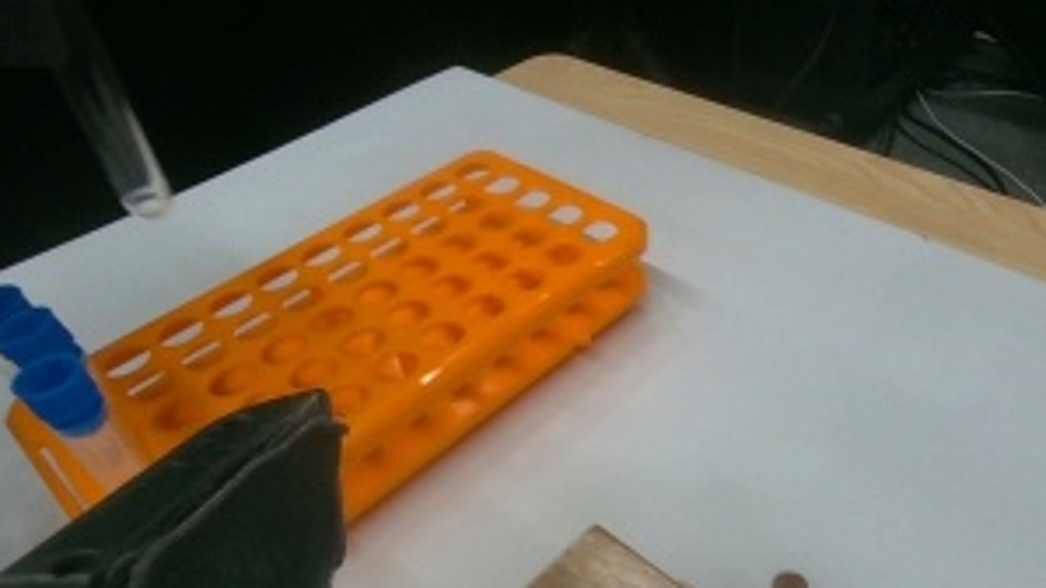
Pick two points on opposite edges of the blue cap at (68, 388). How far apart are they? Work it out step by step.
Physical size ≈ 1.5 cm
Edges: (42, 415), (87, 371)
Apparent size = √((87 - 42)² + (415 - 371)²) = 63 px
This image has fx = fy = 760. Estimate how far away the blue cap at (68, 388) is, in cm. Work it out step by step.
Distance = focal length × physical size / apparent size = 760 × 1.5 / 63 = 18.1 cm
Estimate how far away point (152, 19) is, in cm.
95.9
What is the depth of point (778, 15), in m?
1.446
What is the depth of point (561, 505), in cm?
29.7
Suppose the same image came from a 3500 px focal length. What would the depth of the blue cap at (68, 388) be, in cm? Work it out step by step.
Distance = focal length × physical size / apparent size = 3500 × 1.5 / 63 = 83.3 cm
